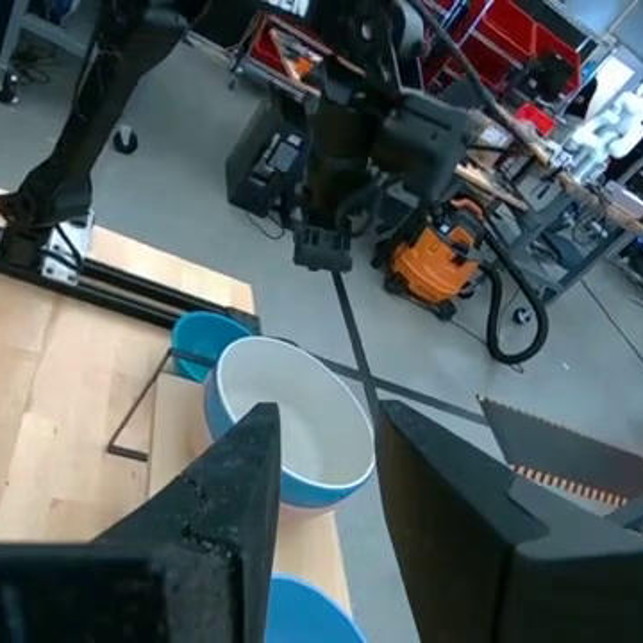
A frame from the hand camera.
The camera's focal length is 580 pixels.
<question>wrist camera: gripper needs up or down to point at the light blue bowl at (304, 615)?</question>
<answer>down</answer>
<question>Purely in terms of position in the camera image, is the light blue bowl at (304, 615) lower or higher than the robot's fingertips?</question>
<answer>Lower.</answer>
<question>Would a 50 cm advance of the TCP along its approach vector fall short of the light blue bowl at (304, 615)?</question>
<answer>No.</answer>
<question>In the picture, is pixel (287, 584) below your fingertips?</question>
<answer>Yes.</answer>
